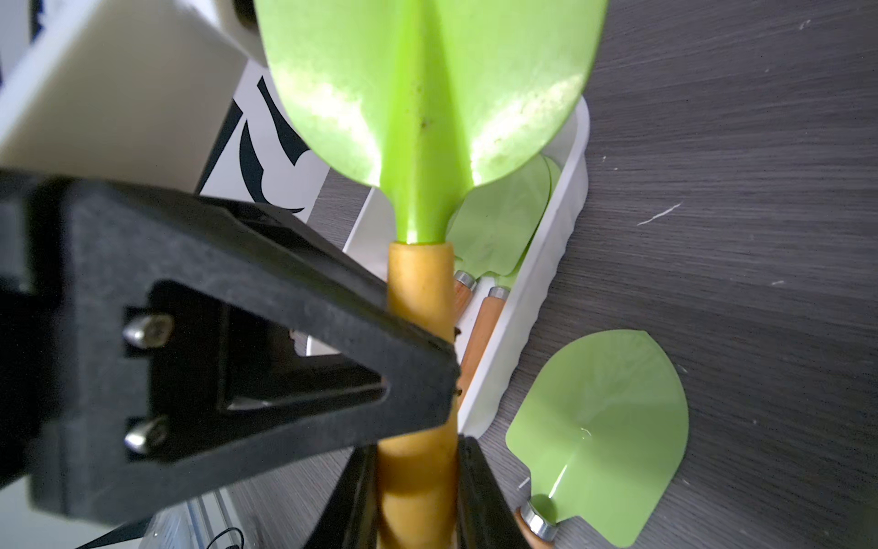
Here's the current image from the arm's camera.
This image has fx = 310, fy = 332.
- How far is the brown handle located at (492, 305) in front of your fingers, counting only the gripper's forward direction, in centimeters?
- 11.4 centimetres
- Looking at the gripper, is the brown handle located at (492, 305) off to its left or its right?
- Right
